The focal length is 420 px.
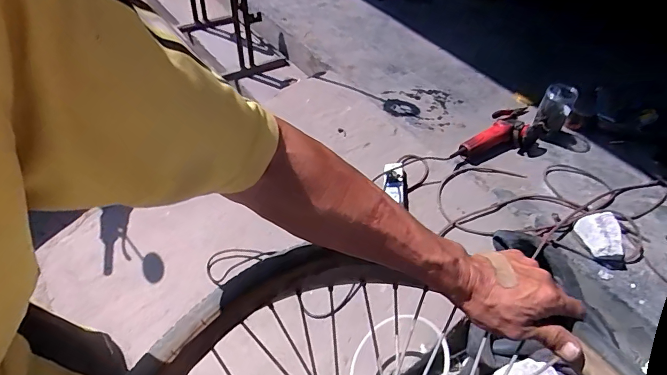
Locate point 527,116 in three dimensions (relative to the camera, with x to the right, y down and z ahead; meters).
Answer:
(0.695, -0.256, 1.522)

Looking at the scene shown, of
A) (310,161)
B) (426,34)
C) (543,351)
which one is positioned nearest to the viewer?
(310,161)

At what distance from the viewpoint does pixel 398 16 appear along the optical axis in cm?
190.2

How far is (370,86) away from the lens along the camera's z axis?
1.581 meters

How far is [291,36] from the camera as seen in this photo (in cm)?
181.9

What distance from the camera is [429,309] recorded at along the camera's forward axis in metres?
1.189

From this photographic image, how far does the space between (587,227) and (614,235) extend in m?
0.065

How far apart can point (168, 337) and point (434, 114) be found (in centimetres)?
131.7

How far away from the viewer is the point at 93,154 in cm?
25.2

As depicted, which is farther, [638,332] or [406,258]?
[638,332]

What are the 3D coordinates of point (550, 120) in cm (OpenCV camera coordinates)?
(74.3, -22.9, 145.0)

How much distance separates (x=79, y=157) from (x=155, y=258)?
1239 millimetres

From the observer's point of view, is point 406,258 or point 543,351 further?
point 543,351

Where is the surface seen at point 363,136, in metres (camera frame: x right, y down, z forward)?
(0.112, -0.189, 1.568)

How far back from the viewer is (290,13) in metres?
1.821

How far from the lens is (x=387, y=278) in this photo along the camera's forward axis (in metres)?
0.502

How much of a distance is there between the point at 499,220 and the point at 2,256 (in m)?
1.216

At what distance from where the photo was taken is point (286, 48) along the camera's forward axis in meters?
1.835

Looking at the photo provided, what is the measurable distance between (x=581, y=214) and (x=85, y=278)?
1.509 meters

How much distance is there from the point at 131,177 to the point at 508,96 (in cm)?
161.4

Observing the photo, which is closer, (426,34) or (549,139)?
(549,139)

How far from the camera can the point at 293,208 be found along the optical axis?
384 mm

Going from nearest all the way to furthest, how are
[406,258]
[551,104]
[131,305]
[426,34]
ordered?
[406,258], [131,305], [551,104], [426,34]
